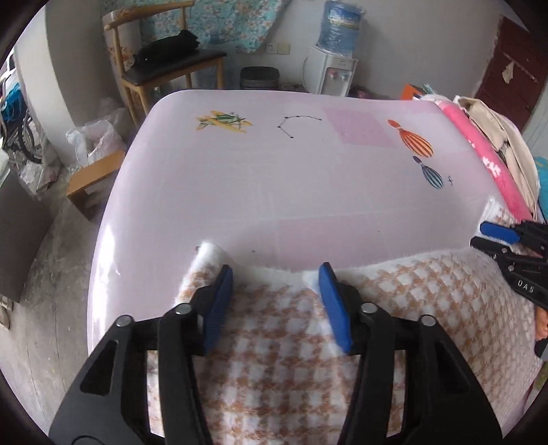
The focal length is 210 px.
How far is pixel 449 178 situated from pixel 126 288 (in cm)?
41.3

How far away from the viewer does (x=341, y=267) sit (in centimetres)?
15.8

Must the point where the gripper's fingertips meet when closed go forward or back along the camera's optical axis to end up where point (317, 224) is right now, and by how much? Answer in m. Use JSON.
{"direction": "forward", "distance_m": 0.047}

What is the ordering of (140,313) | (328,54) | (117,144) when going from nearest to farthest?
(140,313)
(117,144)
(328,54)

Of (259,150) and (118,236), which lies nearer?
(118,236)

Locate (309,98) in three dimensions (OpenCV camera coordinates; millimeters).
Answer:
(55, -199, 306)

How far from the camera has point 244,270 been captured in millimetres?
139

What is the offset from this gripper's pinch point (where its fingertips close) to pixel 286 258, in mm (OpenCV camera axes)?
(9, -4, 28)

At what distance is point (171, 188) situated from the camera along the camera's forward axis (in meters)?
0.180

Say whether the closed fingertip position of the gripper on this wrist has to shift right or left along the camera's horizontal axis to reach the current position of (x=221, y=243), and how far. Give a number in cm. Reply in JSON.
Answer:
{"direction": "left", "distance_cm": 4.2}

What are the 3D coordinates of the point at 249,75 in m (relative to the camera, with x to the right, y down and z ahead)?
(-0.154, -0.837, 1.019)

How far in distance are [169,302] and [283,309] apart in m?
0.082

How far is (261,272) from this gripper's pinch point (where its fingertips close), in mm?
13

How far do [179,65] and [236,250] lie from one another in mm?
808

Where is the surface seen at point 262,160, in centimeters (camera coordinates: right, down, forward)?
(-1.4, -6.0, 21.1)

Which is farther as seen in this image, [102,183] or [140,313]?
[102,183]

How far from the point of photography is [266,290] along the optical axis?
130 millimetres

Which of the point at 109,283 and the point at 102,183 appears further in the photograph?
the point at 102,183

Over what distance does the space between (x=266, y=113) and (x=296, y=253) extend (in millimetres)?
202

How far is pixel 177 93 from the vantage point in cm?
27.6

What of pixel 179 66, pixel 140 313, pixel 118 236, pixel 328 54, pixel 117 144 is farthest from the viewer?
pixel 328 54

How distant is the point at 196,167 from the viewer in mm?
196

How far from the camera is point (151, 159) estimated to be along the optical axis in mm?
199

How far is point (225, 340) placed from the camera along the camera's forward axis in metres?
0.103

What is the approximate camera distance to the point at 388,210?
0.639 ft

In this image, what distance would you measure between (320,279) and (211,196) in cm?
11.8

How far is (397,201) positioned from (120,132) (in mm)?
1260
